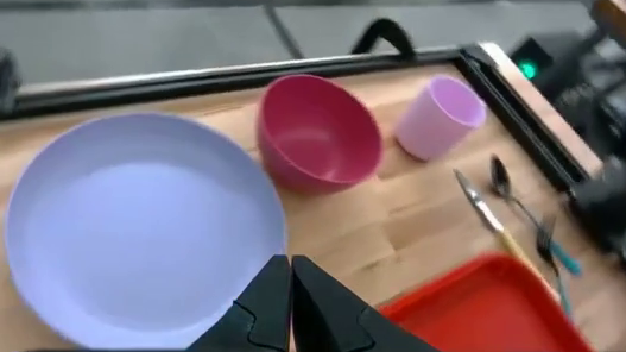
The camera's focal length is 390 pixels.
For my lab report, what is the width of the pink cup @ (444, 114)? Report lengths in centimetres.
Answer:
7.9 cm
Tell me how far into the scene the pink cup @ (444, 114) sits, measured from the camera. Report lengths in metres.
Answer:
0.485 m
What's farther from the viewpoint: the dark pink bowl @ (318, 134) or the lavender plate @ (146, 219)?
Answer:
the dark pink bowl
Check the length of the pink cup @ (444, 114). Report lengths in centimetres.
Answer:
11.7 cm
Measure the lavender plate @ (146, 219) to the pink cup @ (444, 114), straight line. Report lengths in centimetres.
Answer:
38.4 cm
